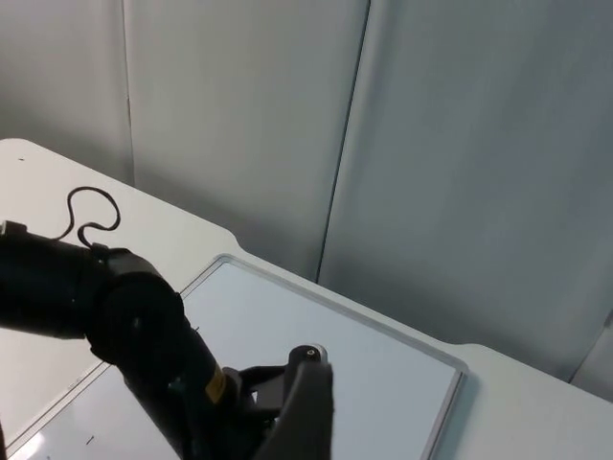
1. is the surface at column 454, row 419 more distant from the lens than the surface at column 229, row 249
nope
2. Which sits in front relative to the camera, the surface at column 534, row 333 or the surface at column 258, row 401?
surface at column 258, row 401
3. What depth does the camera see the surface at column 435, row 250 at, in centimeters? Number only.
81.3
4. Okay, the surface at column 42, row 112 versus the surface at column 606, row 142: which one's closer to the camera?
surface at column 606, row 142
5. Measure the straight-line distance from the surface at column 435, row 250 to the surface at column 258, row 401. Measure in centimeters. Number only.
46.3
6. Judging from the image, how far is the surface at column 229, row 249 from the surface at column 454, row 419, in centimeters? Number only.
40.9
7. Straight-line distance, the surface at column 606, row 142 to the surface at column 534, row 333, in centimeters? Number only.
28.6
